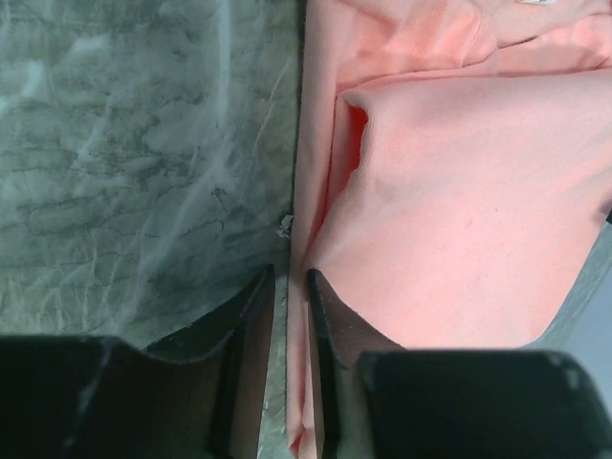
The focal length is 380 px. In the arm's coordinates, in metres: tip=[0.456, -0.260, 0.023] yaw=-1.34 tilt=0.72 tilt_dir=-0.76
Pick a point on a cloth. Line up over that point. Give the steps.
Cloth: pixel (453, 174)
Spot straight below the gripper: (279, 267)
Error right in the image ≈ 0.071 m
Error up in the image ≈ 0.034 m
Image right, in the arm's axes = (cos(yaw), sin(yaw)) = (cos(-1.34), sin(-1.34)) = (0.229, -0.973)
Image up, in the arm's axes = (-sin(yaw), cos(yaw)) = (0.973, 0.229)
Move = error right × image right + error up × image up = 0.071 × (0.229, -0.973) + 0.034 × (0.973, 0.229) = (0.049, -0.061) m
Target = tip + move = (0.456, -0.260) + (0.049, -0.061) = (0.505, -0.321) m
Length of the move = √(0.049² + (-0.061)²) = 0.078 m
Already lined up (within 0.02 m)? 0.078 ≥ 0.02, so no
